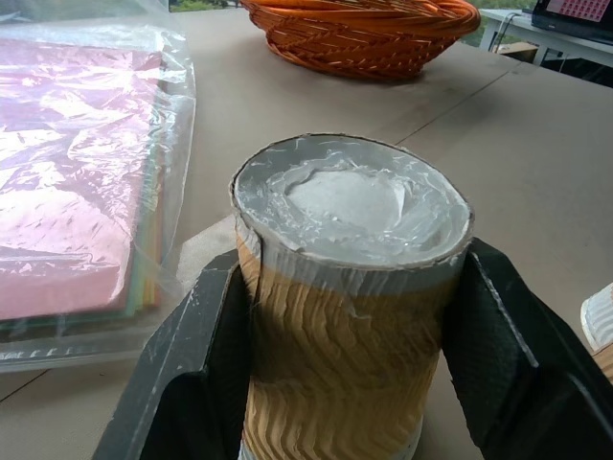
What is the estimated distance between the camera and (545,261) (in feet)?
0.661

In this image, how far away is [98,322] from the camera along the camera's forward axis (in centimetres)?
11.8

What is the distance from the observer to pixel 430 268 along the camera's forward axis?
0.067 meters

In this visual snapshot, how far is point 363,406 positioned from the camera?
0.251ft

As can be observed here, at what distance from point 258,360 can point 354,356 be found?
2.2cm

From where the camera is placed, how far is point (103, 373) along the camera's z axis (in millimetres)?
116

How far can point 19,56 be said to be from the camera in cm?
25.8

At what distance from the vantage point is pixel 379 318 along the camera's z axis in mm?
68

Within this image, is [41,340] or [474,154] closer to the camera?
[41,340]

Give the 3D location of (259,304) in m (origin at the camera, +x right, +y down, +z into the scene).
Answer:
(-0.009, 0.015, 0.075)

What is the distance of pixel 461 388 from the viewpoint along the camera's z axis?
0.076 m

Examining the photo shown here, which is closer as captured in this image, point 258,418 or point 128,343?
point 258,418

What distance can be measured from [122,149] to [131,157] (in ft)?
0.033

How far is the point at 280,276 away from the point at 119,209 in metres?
0.104

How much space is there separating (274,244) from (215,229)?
0.117 meters

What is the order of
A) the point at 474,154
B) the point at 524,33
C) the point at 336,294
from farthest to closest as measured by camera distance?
1. the point at 524,33
2. the point at 474,154
3. the point at 336,294

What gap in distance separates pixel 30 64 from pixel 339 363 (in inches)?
11.57

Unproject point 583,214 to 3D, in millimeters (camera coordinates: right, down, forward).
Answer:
(184, -11, 249)

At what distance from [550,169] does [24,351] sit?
34.1 cm

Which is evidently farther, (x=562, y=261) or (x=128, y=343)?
(x=562, y=261)

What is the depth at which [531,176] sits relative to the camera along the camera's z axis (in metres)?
0.279

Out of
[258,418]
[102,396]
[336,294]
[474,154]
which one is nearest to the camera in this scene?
[336,294]

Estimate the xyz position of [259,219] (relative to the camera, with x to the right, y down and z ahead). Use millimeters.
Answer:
(-9, -2, 72)
